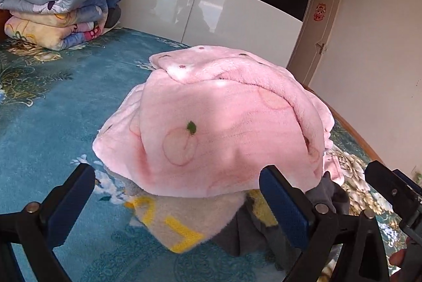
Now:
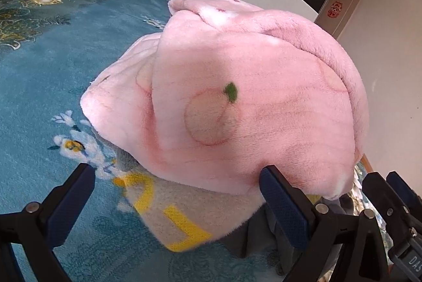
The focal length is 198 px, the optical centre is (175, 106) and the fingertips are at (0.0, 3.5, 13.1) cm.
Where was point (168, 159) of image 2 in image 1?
[156, 179]
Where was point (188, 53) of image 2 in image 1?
[160, 105]
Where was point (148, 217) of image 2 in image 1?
[153, 228]
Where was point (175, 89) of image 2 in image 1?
[155, 131]
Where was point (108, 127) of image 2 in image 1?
[115, 163]
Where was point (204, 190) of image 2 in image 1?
[184, 199]
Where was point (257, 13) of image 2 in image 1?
[207, 63]
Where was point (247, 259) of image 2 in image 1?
[244, 257]
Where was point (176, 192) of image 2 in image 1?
[170, 205]
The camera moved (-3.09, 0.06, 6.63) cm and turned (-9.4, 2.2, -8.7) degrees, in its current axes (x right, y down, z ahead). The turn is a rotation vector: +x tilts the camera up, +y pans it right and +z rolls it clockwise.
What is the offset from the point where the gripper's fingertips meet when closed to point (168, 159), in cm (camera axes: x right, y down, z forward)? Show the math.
Match in image 1: (156, 179)
Lens distortion: too large to triangulate
Estimated depth ≈ 14.6 cm
Right of the camera = (x − centre x) × depth ÷ focal length = (168 − 175) × 14.6 ÷ 198 = -0.5 cm
Down from the camera = (y − centre y) × depth ÷ focal length = (159 − 106) × 14.6 ÷ 198 = 3.9 cm
From the fingertips = (right, down, depth) − fingertips = (-0.5, 3.9, 14.6) − (0.0, 3.5, 13.1) = (-0.5, 0.4, 1.5) cm
Would the fingertips close on that exact spot? maybe
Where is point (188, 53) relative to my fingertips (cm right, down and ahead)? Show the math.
Match in image 1: (160, 105)
Lens distortion: small
Corrected for the turn = (160, 105) rotated by (9.4, -2.2, 8.7) degrees = (155, 69)
Parallax in x = 155 − 188 = -33 px
Pixels from centre = 155 − 175 = -20 px
Depth = (focal length × move right − pixels from centre × move ahead) ÷ parallax = (198 × (-3.09) − (-20) × 6.63) ÷ (-33) = (-611.82 − (-132.6)) ÷ (-33) = -479.22 ÷ (-33) = 14.5 cm
Right of the camera = (x − centre x) × depth ÷ focal length = (188 − 175) × 14.5 ÷ 198 = 1.0 cm
Down from the camera = (y − centre y) × depth ÷ focal length = (53 − 106) × 14.5 ÷ 198 = -3.9 cm
From the fingertips = (right, down, depth) − fingertips = (1.0, -3.9, 14.5) − (0.0, 3.5, 13.1) = (1.0, -7.4, 1.4) cm
Would the fingertips close on that exact spot? no
